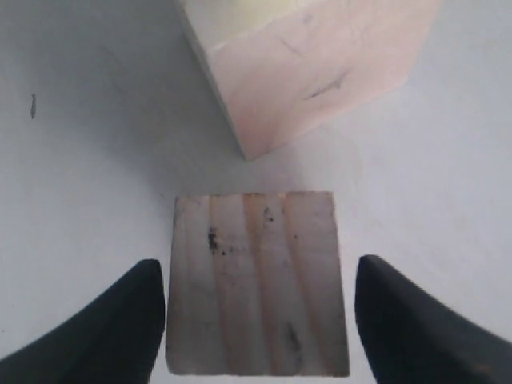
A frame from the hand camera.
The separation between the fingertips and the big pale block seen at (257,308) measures 0.011 m.
